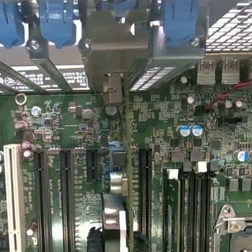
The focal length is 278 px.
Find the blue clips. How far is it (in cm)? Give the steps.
Pixel: (57, 15)
Opposite edges: (40, 24), (73, 22)
Apparent size = √((73 - 40)² + (24 - 22)²) = 33 px
Actual size ≈ 1.1 cm
Depth = focal length × actual size / apparent size = 278 × 1.1 / 33 = 9.3 cm
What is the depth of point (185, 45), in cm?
10.6
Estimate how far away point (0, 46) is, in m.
0.10
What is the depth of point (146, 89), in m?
0.20
